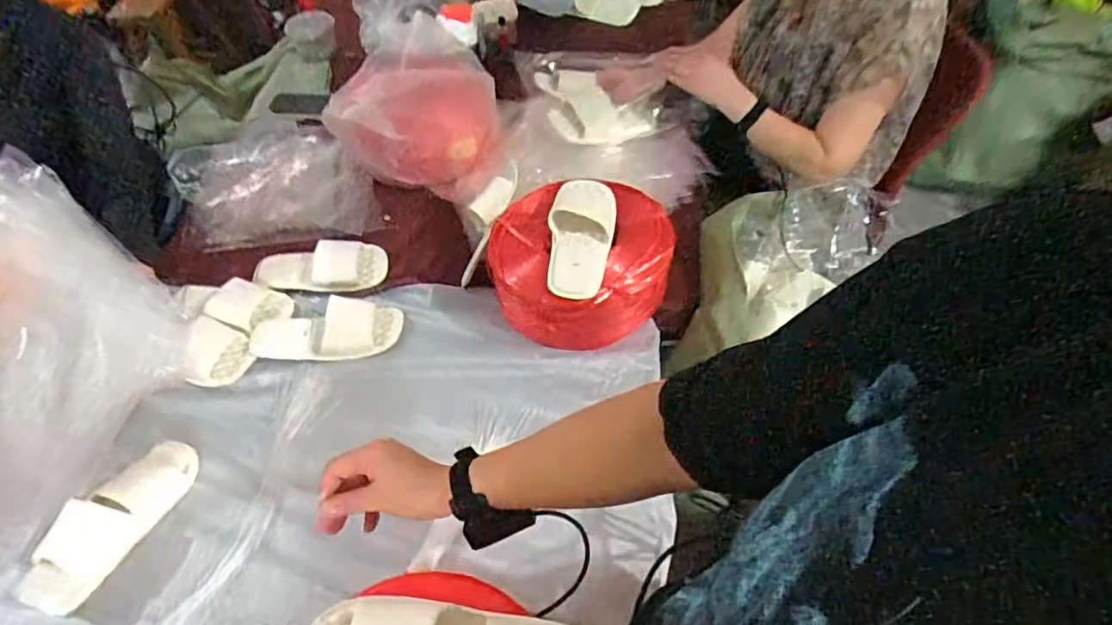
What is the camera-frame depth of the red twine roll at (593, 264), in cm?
103.1
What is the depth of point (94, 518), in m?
0.785
